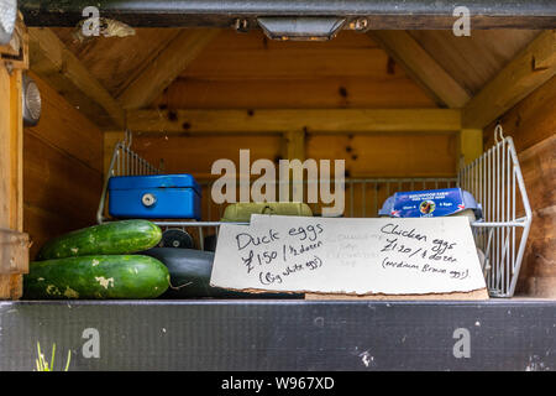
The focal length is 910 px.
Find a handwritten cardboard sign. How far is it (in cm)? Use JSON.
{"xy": [349, 255], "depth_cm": 130.3}
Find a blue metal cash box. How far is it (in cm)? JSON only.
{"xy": [155, 197], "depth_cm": 155.1}
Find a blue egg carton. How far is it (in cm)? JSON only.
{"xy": [430, 203], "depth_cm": 145.1}
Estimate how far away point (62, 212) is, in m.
1.635
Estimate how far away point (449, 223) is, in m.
1.339
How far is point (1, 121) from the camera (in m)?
1.243
